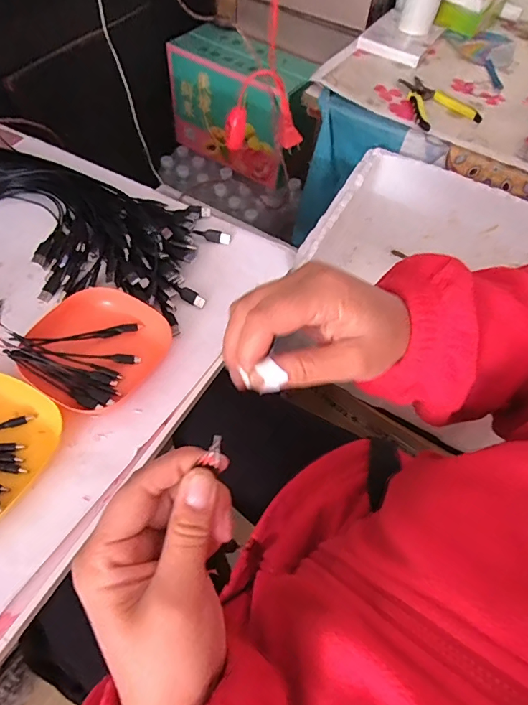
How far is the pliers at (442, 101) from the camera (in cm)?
78.3
